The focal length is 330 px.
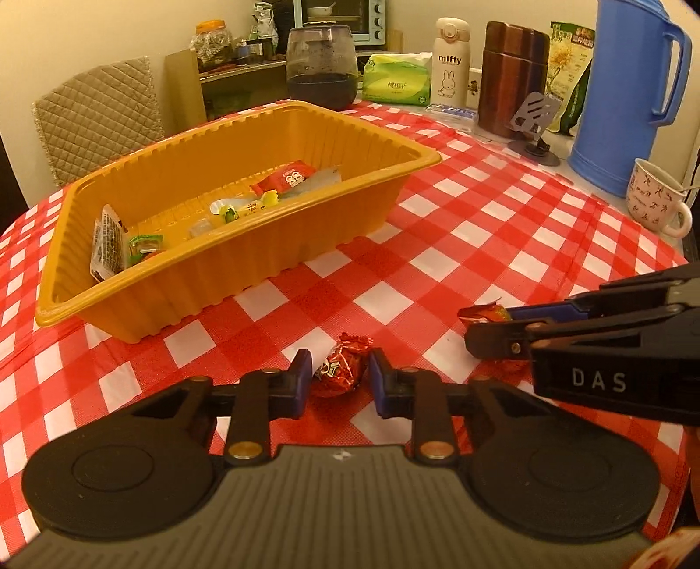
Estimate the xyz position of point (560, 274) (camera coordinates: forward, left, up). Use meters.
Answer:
(0.221, -0.167, 0.007)

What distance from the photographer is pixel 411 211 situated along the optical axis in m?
0.28

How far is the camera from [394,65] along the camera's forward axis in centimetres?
53.6

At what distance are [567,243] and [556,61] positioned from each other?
557mm

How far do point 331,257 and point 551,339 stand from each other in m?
0.17

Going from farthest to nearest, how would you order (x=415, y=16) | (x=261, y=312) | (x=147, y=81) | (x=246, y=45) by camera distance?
(x=415, y=16)
(x=246, y=45)
(x=147, y=81)
(x=261, y=312)

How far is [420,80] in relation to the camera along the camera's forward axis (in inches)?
21.13

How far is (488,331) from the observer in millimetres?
153

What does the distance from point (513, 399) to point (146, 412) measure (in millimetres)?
102

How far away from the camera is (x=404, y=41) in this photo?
1.11m

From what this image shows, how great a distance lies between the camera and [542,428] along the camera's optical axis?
0.203ft

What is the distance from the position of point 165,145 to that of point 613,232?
47.7 centimetres

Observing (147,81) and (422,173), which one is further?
(147,81)

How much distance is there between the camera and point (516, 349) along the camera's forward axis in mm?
136

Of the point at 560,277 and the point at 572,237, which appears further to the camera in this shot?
the point at 572,237

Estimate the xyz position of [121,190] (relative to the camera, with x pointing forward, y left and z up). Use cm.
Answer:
(25.2, 22.3, 9.1)

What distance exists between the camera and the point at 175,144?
26.8cm

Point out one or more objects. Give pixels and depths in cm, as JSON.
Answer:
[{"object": "red candy", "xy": [339, 371], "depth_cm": 14.1}]
